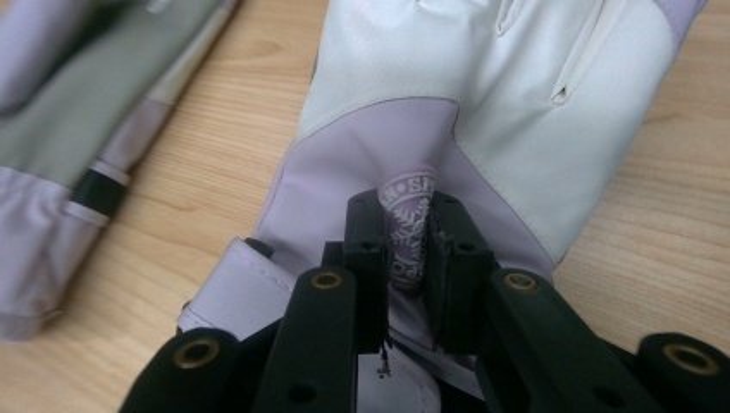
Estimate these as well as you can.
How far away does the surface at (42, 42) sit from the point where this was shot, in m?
0.166 m
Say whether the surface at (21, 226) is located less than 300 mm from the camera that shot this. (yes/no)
yes
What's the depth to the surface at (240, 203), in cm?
16.9 cm
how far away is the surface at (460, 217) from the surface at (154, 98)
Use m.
0.164 m
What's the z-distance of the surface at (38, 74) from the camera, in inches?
6.7 in
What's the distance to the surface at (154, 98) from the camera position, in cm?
17.8 cm
